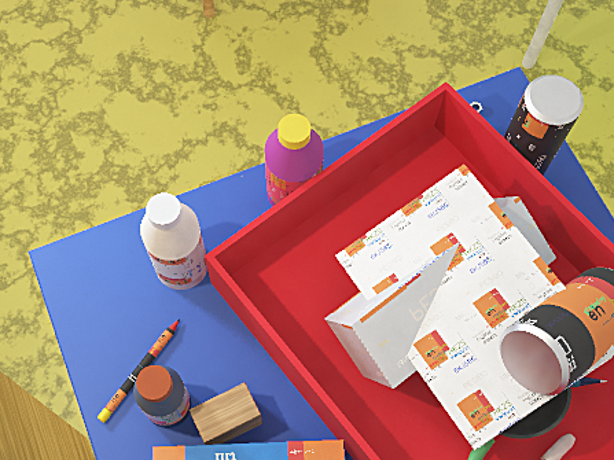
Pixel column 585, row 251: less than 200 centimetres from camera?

yep

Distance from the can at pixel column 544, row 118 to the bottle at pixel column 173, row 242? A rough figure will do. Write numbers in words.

thirty-five centimetres

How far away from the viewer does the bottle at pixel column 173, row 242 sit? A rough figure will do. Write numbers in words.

seventy-five centimetres

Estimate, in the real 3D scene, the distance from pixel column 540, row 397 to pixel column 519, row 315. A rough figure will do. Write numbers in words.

seven centimetres

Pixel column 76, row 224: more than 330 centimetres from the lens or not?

nope

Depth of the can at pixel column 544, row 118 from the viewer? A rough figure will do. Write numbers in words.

seventy-eight centimetres

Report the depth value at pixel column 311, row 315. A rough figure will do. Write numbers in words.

eighty-four centimetres

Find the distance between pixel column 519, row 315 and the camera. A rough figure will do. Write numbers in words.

seventy-four centimetres

